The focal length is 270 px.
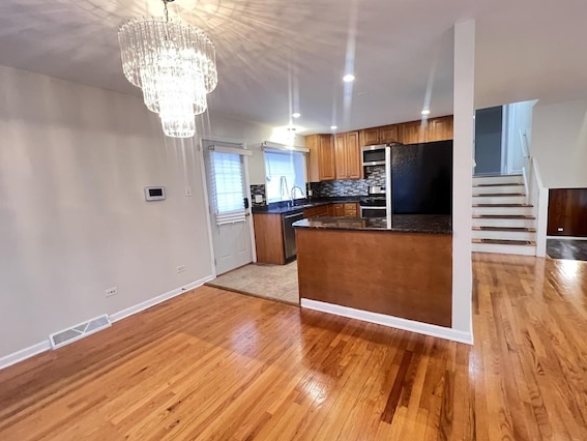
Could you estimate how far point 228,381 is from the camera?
1.90m

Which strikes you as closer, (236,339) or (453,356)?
(453,356)

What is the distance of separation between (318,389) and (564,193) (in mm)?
5953

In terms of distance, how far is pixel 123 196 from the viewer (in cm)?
297

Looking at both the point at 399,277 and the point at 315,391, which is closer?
the point at 315,391

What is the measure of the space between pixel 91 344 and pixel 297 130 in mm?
4415

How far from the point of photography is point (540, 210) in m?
3.92

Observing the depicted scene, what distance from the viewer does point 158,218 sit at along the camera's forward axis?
330cm

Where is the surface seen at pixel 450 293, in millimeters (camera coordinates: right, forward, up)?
(1246, 2088, -573)

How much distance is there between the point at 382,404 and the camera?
5.21 ft

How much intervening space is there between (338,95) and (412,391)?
3.06 metres

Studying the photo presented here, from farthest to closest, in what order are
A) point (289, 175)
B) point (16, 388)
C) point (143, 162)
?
point (289, 175) > point (143, 162) > point (16, 388)

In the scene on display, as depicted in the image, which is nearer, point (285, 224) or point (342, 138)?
point (285, 224)

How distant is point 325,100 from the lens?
3.47 m

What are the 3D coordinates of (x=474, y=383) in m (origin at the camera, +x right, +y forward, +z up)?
(1.15, 1.67, -1.03)

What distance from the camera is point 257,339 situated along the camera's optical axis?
7.80ft

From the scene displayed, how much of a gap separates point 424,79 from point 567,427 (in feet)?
9.67

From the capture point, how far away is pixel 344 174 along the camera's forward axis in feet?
18.4

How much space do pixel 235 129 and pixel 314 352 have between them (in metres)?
3.34

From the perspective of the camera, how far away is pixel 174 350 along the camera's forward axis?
7.65 ft

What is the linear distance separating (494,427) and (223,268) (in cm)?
349

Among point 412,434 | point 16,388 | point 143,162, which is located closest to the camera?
point 412,434

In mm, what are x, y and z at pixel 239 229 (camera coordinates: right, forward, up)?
(-852, 4436, -135)
